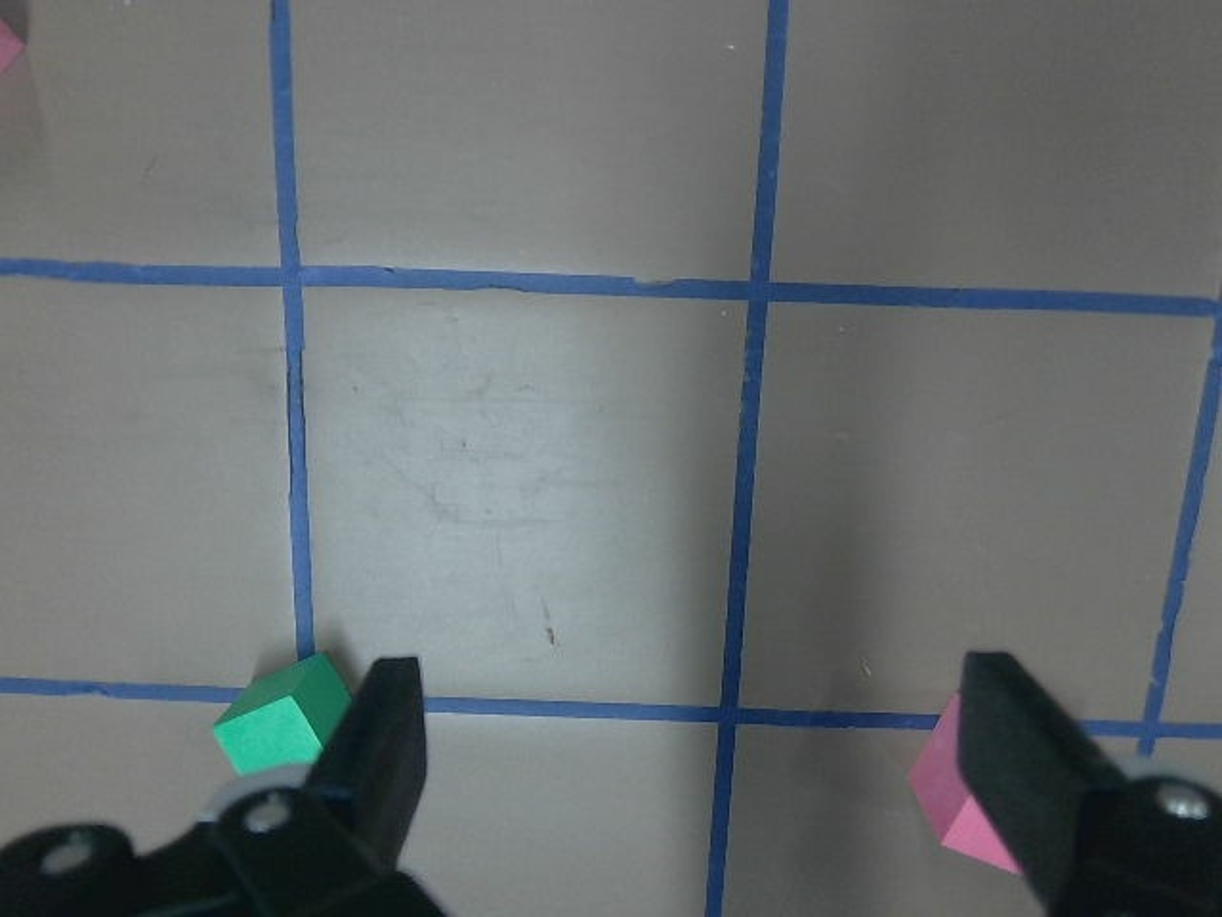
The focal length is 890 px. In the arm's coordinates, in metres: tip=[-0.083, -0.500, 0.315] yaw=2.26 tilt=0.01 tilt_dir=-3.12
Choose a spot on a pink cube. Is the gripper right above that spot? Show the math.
Pink cube: pixel (957, 816)
Where the gripper would land: (658, 411)
Offset right in the picture ≈ 0.150 m
Offset up in the picture ≈ -0.204 m
Picture right, in the arm's axes = (cos(yaw), sin(yaw)) = (cos(2.26), sin(2.26)) = (-0.636, 0.772)
Picture up, in the arm's axes = (-sin(yaw), cos(yaw)) = (-0.772, -0.636)
Move = offset right × picture right + offset up × picture up = 0.150 × (-0.636, 0.772) + (-0.204) × (-0.772, -0.636) = (0.062, 0.246) m
Goal = tip + move = (-0.083, -0.500) + (0.062, 0.246) = (-0.021, -0.254) m
Length of the move = √(0.062² + 0.246²) = 0.254 m
Lined up (within 0.02 m)? 0.254 ≥ 0.02, so no
